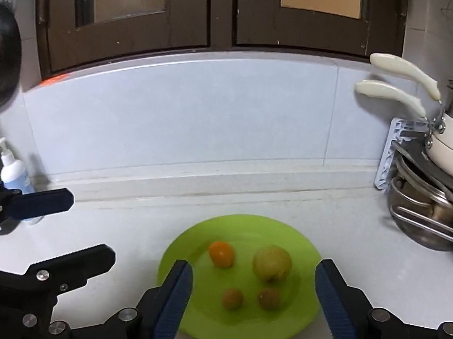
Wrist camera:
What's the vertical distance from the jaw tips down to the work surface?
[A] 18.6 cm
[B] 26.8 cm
[A] 18.6 cm
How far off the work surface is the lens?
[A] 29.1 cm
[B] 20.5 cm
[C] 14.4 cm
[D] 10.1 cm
[A] 29.1 cm
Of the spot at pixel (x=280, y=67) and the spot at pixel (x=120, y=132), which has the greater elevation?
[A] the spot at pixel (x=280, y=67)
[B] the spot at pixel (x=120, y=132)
[A] the spot at pixel (x=280, y=67)
